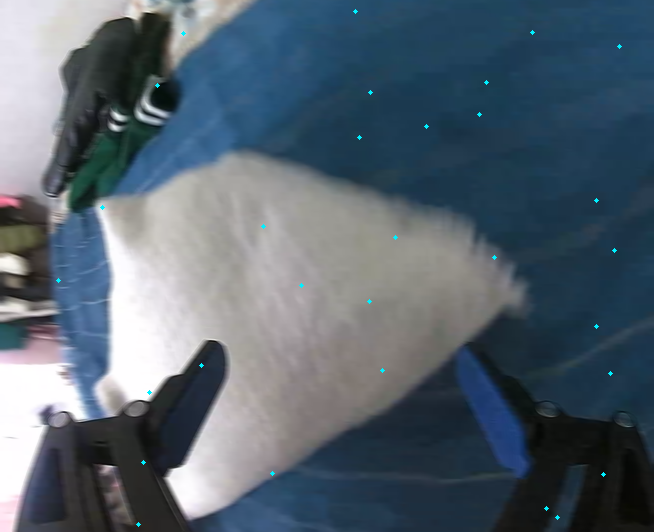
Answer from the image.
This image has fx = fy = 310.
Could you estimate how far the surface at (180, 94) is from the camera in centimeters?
~34.6 centimetres
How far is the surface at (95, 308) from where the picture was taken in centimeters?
~51.0 centimetres
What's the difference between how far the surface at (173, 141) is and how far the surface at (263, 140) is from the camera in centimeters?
~7.6 centimetres
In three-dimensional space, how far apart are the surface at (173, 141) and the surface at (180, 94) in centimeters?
~7.4 centimetres
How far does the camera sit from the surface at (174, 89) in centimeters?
~35.5 centimetres
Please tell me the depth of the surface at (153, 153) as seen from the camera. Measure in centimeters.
~37.7 centimetres
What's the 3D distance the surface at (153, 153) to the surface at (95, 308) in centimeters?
~37.3 centimetres
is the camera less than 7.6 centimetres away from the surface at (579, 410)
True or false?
False
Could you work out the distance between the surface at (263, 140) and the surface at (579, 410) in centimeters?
~38.1 centimetres
